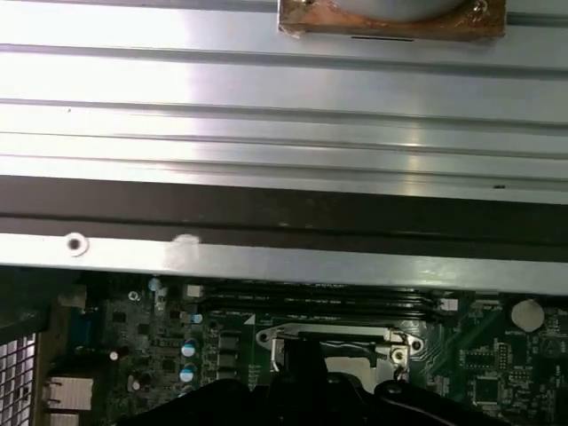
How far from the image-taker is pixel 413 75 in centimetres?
24.9

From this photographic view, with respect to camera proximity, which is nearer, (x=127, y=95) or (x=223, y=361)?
(x=223, y=361)

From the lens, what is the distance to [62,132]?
251mm

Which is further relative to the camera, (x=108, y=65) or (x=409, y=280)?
(x=108, y=65)

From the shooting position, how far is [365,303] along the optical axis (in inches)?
8.49

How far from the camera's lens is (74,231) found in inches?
2.80

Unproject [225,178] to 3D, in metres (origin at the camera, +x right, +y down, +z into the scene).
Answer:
(-0.040, -0.027, 0.254)

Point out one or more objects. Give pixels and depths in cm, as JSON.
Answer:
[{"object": "cover", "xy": [333, 335], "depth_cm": 21.4}]

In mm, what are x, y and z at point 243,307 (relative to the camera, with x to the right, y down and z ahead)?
(-24, 56, 216)

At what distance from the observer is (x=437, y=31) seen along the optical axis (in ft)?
0.79

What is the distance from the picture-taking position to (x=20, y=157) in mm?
249

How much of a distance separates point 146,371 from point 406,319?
163mm

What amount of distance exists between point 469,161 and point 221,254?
0.24 metres

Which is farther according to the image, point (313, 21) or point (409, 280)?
point (313, 21)

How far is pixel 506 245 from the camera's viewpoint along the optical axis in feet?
0.23

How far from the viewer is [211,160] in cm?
25.2

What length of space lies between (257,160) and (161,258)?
0.19 m

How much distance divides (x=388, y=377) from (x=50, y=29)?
32.5 centimetres
